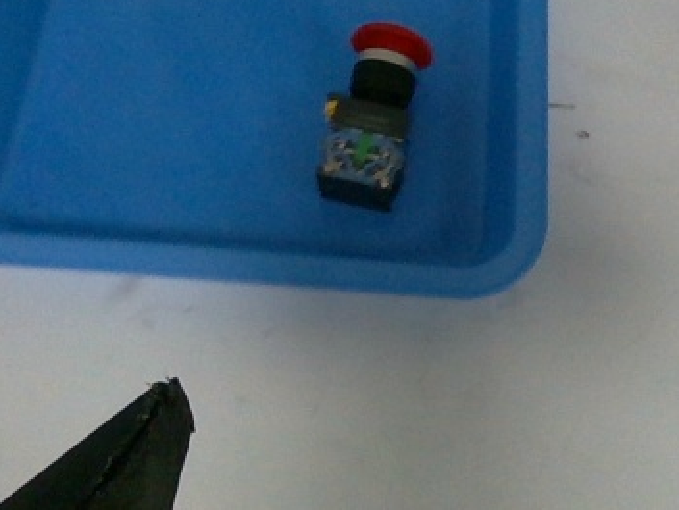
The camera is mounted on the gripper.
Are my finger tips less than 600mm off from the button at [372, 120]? Yes
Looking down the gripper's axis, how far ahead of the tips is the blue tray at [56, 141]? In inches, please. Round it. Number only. 10
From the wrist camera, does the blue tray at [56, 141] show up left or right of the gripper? left
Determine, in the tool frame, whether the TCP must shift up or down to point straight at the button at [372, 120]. down
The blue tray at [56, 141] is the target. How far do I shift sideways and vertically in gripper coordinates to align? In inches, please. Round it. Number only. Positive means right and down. [-7, 3]
